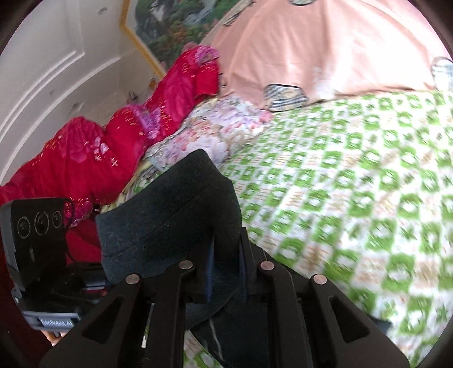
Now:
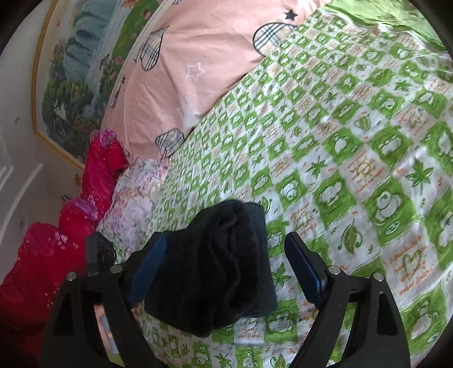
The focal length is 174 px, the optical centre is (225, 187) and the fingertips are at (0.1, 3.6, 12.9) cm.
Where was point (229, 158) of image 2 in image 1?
[369, 187]
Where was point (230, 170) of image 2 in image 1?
[368, 209]
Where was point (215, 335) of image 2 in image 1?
out of view
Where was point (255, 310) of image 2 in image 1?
out of view
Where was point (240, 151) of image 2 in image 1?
[386, 189]
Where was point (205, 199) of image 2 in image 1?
[315, 218]
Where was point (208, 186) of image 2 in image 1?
[326, 202]
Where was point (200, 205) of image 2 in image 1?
[303, 219]
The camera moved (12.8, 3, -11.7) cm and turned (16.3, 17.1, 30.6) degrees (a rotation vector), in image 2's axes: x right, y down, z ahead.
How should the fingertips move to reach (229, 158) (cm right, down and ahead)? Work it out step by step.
Same point in image 1: (369, 187)
Lens distortion: too large to triangulate
Depth ≈ 36.6 cm
Right of the camera = (x - centre x) × depth / focal length = (229 - 225) × 36.6 / 174 = 0.8 cm
Down from the camera = (y - centre y) × depth / focal length = (158 - 187) × 36.6 / 174 = -6.1 cm
From the fingertips = (right, down, depth) - fingertips = (0.8, -6.1, 36.6) - (0.1, 3.6, 12.9) = (0.7, -9.7, 23.7) cm
Between the fingers? no
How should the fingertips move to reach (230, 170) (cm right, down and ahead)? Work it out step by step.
Same point in image 1: (368, 209)
Lens distortion: too large to triangulate
Depth ≈ 33.7 cm
Right of the camera = (x - centre x) × depth / focal length = (230 - 225) × 33.7 / 174 = 1.0 cm
Down from the camera = (y - centre y) × depth / focal length = (170 - 187) × 33.7 / 174 = -3.3 cm
From the fingertips = (right, down, depth) - fingertips = (1.0, -3.3, 33.7) - (0.1, 3.6, 12.9) = (0.9, -6.9, 20.8) cm
Between the fingers? no
